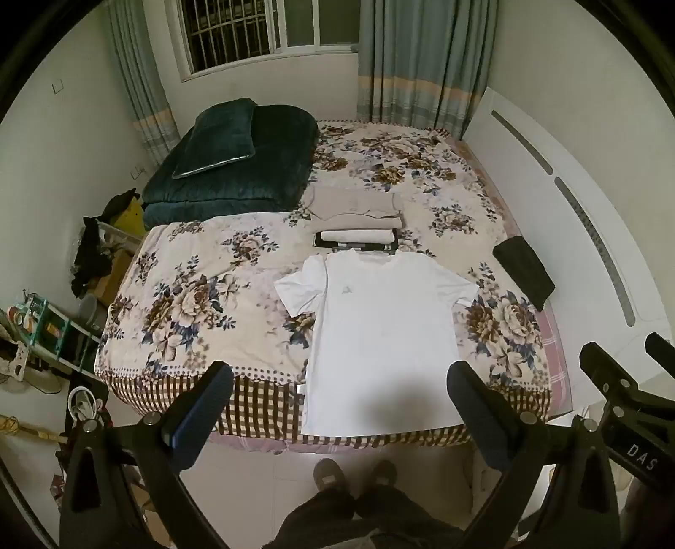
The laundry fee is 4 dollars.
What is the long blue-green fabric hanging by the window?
A curtain.
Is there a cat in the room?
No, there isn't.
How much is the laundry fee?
4 dollars.
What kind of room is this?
It is a bedroom.
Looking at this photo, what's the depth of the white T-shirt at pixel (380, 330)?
approx. 76.0 centimeters
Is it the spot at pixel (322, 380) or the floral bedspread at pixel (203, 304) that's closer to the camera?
the spot at pixel (322, 380)
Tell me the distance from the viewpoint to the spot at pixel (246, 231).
approx. 94.8 centimeters
